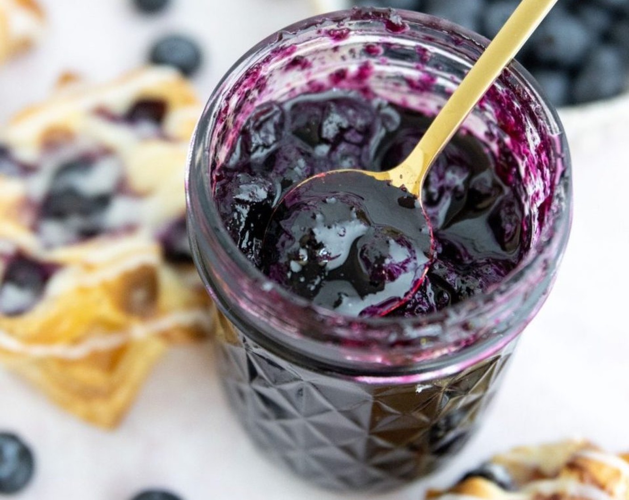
(1) What's the range from the camera to the jar mouth at x=328, y=318? Reply in plain English.
Solution: That's 23.2 cm.
(2) I need to know which is nearer the camera, the spot at pixel x=463, y=288 or the blueberry at x=562, y=39. Reply in plain English.
Solution: The spot at pixel x=463, y=288.
(3) How far is the spot at pixel x=593, y=297 from where the picture was taken? Reply in plain English.
Solution: 32.5 cm.
(4) In this photo, does the spot at pixel x=430, y=278 lie less than 20 cm from the point the shot was taken from?
Solution: No
